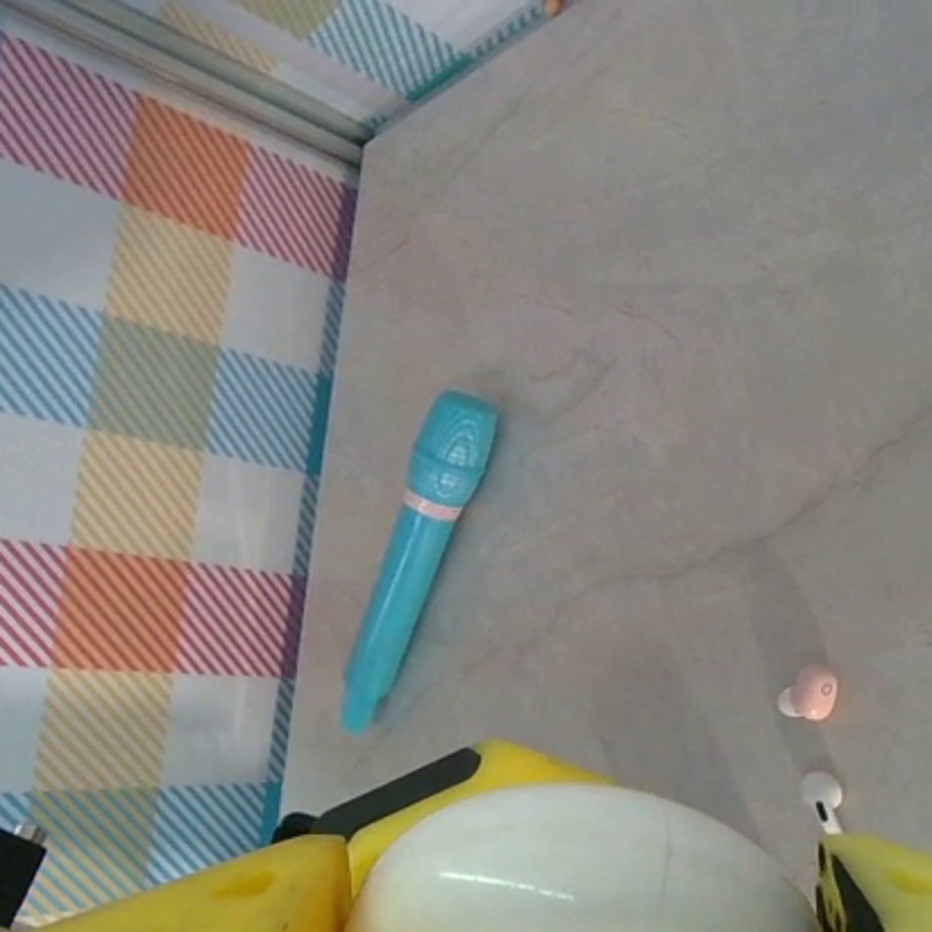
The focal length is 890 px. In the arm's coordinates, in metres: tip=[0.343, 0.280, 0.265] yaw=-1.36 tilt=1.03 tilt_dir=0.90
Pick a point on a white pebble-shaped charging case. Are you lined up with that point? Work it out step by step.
White pebble-shaped charging case: pixel (579, 919)
Where the gripper would land if lowered vertically: (581, 883)
Error right in the image ≈ 0.008 m
Error up in the image ≈ -0.002 m
Image right, in the arm's axes = (cos(yaw), sin(yaw)) = (cos(-1.36), sin(-1.36)) = (0.209, -0.978)
Image up, in the arm's axes = (-sin(yaw), cos(yaw)) = (0.978, 0.209)
Move = error right * image right + error up * image up = 0.008 * (0.209, -0.978) + (-0.002) * (0.978, 0.209) = (0.000, -0.008) m
Goal = tip + move = (0.343, 0.280) + (0.000, -0.008) = (0.343, 0.272) m
Length of the move = sqrt(0.000^2 + (-0.008)^2) = 0.008 m
Lined up (within 0.02 m)? 0.008 < 0.02, so yes
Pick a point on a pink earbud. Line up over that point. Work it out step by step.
Pink earbud: pixel (810, 692)
Where the gripper would land if lowered vertically: (581, 883)
Error right in the image ≈ -0.120 m (measured parallel to the ground, though from here the point appears right of the landing spot)
Error up in the image ≈ 0.047 m
Image right, in the arm's axes = (cos(yaw), sin(yaw)) = (cos(-1.36), sin(-1.36)) = (0.209, -0.978)
Image up, in the arm's axes = (-sin(yaw), cos(yaw)) = (0.978, 0.209)
Move = error right * image right + error up * image up = -0.120 * (0.209, -0.978) + 0.047 * (0.978, 0.209) = (0.021, 0.127) m
Goal = tip + move = (0.343, 0.280) + (0.021, 0.127) = (0.364, 0.407) m
Length of the move = sqrt(0.021^2 + 0.127^2) = 0.129 m
Lined up before the move (within 0.02 m)? 0.129 >= 0.02, so no
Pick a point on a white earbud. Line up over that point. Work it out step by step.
White earbud: pixel (822, 794)
Where the gripper would land if lowered vertically: (581, 883)
Error right in the image ≈ -0.121 m (measured parallel to the ground, though from here the point appears right of the landing spot)
Error up in the image ≈ 0.008 m
Image right, in the arm's axes = (cos(yaw), sin(yaw)) = (cos(-1.36), sin(-1.36)) = (0.209, -0.978)
Image up, in the arm's axes = (-sin(yaw), cos(yaw)) = (0.978, 0.209)
Move = error right * image right + error up * image up = -0.121 * (0.209, -0.978) + 0.008 * (0.978, 0.209) = (-0.017, 0.120) m
Goal = tip + move = (0.343, 0.280) + (-0.017, 0.120) = (0.326, 0.400) m
Length of the move = sqrt((-0.017)^2 + 0.120^2) = 0.121 m
Lined up before the move (within 0.02 m)? 0.121 >= 0.02, so no
